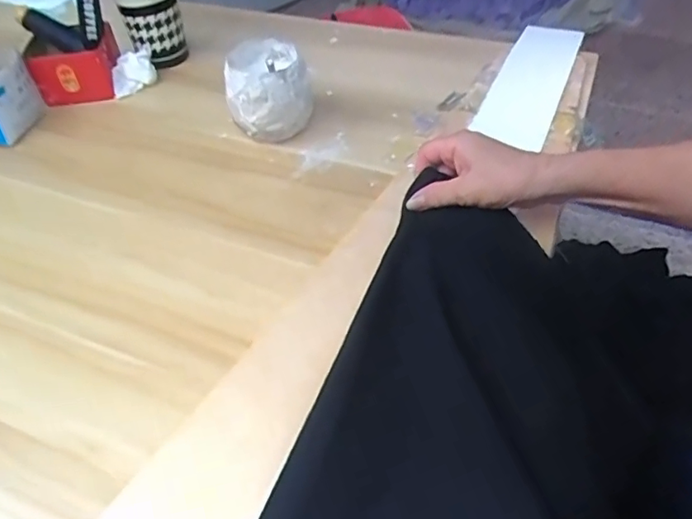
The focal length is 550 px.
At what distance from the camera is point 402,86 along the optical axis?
2.289ft

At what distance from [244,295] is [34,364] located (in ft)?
0.544

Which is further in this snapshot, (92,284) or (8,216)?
(8,216)

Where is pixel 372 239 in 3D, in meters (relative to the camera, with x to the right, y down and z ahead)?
(0.023, -0.018, 0.477)

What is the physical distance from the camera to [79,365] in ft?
1.364

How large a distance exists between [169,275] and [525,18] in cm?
236.3

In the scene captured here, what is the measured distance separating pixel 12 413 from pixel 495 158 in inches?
15.97

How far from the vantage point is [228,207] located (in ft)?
1.751

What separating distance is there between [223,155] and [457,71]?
326mm

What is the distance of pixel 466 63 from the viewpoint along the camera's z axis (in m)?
0.719

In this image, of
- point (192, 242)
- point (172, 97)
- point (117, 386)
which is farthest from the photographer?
point (172, 97)

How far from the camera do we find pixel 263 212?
1.725ft

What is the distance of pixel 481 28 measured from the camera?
2.420 meters

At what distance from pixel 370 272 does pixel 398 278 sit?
3.9 centimetres

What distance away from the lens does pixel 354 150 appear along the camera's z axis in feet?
1.898

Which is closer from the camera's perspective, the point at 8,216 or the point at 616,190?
the point at 616,190

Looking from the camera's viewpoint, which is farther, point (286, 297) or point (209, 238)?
point (209, 238)

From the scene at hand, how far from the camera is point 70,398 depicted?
0.395 m

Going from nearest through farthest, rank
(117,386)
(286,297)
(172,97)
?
(117,386)
(286,297)
(172,97)

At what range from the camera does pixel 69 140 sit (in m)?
0.620

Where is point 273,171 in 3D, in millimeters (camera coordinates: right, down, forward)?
(-75, -91, 567)

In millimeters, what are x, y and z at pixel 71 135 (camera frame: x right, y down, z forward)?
(-316, -142, 630)

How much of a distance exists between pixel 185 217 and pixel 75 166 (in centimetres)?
17.1
